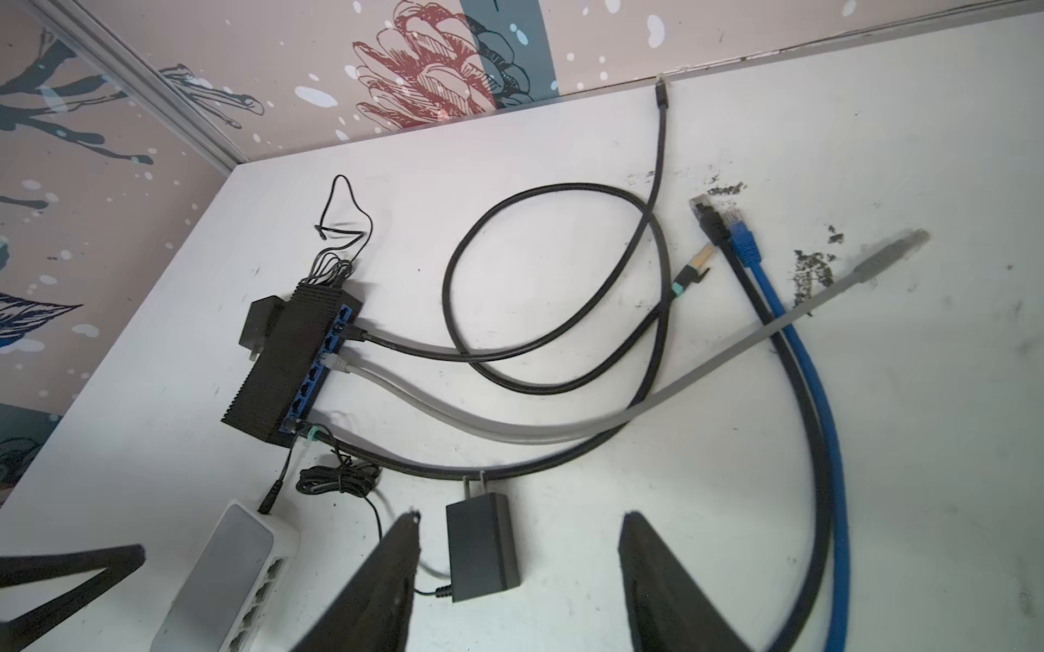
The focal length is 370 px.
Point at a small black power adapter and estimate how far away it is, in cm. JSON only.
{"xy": [484, 553], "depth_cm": 21.2}
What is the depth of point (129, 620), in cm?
30.7
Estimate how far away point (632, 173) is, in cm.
33.3
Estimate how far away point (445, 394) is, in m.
0.30
